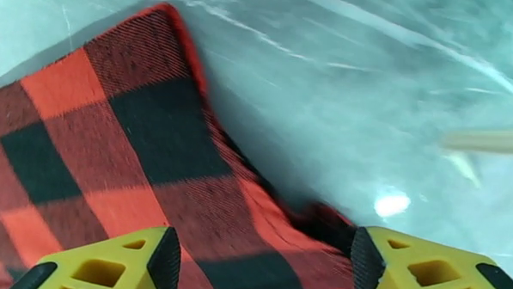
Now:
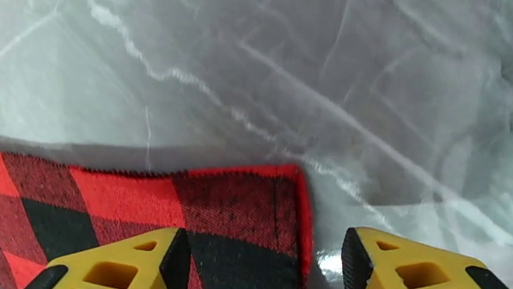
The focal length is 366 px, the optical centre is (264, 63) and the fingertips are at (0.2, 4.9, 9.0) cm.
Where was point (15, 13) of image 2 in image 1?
out of view
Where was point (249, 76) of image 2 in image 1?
out of view
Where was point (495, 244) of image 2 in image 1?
[403, 46]
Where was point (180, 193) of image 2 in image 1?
[92, 60]
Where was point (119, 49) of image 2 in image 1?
out of view
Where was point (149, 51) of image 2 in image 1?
out of view
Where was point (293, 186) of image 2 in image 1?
[166, 16]
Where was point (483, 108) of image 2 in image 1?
out of view
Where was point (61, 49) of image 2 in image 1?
out of view
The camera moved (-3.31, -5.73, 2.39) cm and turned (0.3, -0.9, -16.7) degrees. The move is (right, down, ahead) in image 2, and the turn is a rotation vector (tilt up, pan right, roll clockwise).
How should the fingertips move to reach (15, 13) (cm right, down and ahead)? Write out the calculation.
Same point in image 1: out of view, so can't triangulate
Estimated depth ≈ 10.4 cm
Right of the camera ≈ -8.9 cm
Down from the camera ≈ -1.8 cm
Offset = (right, down, depth) − fingertips = (-8.9, -1.8, 10.4) − (0.2, 4.9, 9.0) = (-9.1, -6.7, 1.4) cm
Would the fingertips close on that exact spot? no
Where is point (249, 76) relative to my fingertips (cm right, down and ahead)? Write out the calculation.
Same point in image 1: out of view, so can't triangulate
Estimated depth ≈ 9.8 cm
Right of the camera = (x − centre x) × depth / focal length = (249 − 264) × 9.8 / 366 = -0.4 cm
Down from the camera = (y − centre y) × depth / focal length = (76 − 63) × 9.8 / 366 = 0.3 cm
Offset = (right, down, depth) − fingertips = (-0.4, 0.3, 9.8) − (0.2, 4.9, 9.0) = (-0.6, -4.6, 0.8) cm
Would the fingertips close on that exact spot? no
